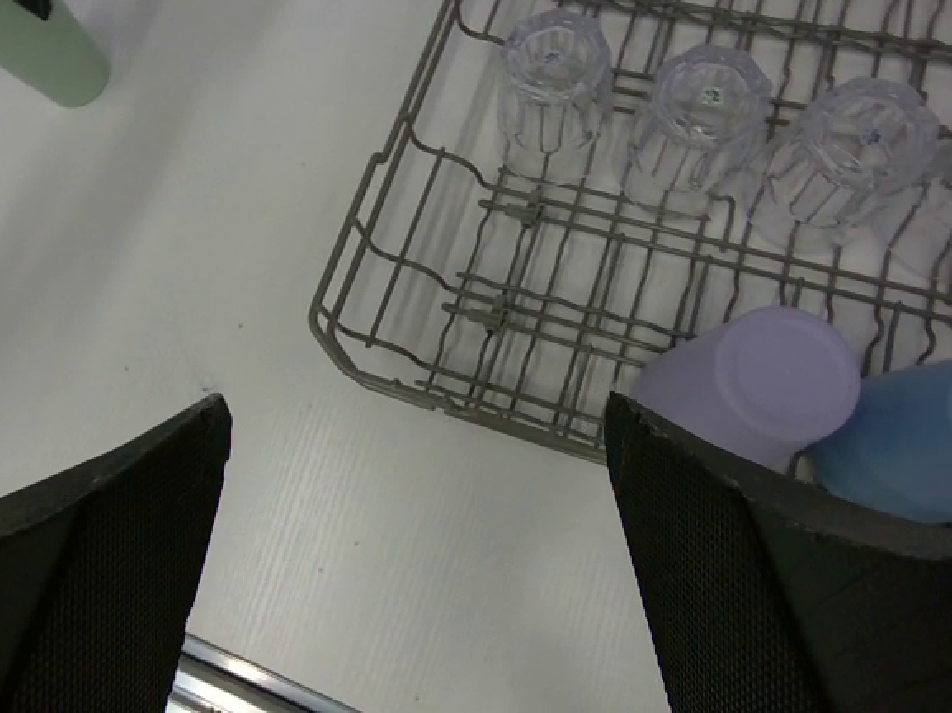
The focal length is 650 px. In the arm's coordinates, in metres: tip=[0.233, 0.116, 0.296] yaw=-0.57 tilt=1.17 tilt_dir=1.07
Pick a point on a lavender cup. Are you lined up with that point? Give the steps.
Lavender cup: at (753, 385)
Spot straight below the gripper: (489, 479)
Offset right in the image: about 0.123 m
Offset up in the image: about 0.029 m
Image right, in the arm's axes = (cos(yaw), sin(yaw)) = (cos(-0.57), sin(-0.57)) = (0.842, -0.540)
Image up, in the arm's axes = (-sin(yaw), cos(yaw)) = (0.540, 0.842)
Move = offset right * image right + offset up * image up = 0.123 * (0.842, -0.540) + 0.029 * (0.540, 0.842) = (0.119, -0.042) m
Target = tip + move = (0.233, 0.116) + (0.119, -0.042) = (0.352, 0.074) m
Length of the move = sqrt(0.119^2 + (-0.042)^2) = 0.126 m
Lined up (within 0.02 m)? 0.126 >= 0.02, so no
